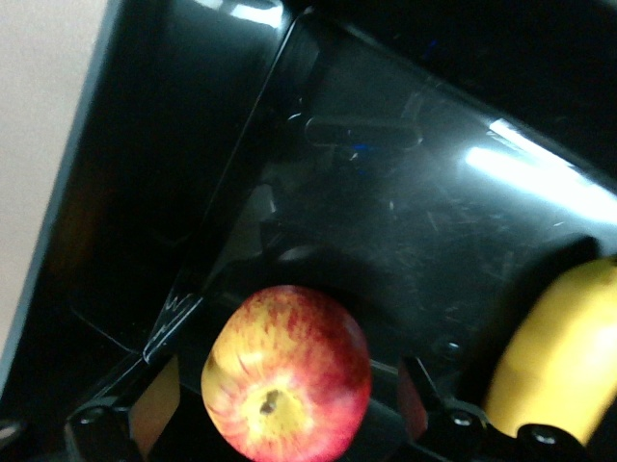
- how much the gripper must go left-right, up-down and front-back for touching the banana?
- 112 millimeters right, then 6 millimeters up, then 10 millimeters back
- distance gripper fingertips→the apple?
- 26 millimeters
